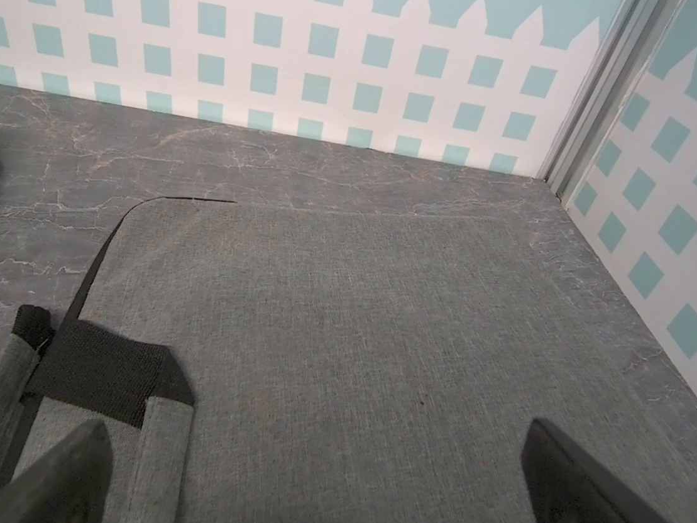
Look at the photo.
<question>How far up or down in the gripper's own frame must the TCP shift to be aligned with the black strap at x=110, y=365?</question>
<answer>Go 5.8 cm down.</answer>
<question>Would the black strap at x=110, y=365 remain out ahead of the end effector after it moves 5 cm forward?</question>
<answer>Yep</answer>
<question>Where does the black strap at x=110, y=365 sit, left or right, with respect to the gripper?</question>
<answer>Left, as far as I can tell.</answer>
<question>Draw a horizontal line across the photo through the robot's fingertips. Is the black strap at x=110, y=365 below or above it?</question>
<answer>The black strap at x=110, y=365 appears above the robot's fingertips in the photo.</answer>
